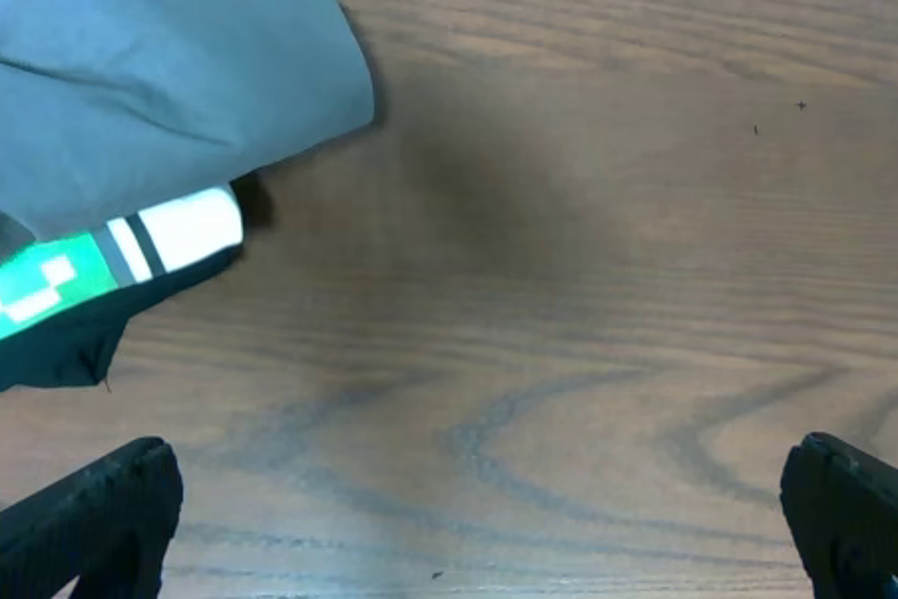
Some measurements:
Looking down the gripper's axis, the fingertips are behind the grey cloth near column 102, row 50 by 17.0 centimetres.
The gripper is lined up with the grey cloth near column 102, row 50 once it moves 14.0 centimetres to the left and 3.2 centimetres up.
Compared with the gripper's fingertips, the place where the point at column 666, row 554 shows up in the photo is lower.
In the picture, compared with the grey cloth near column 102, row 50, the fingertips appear lower.
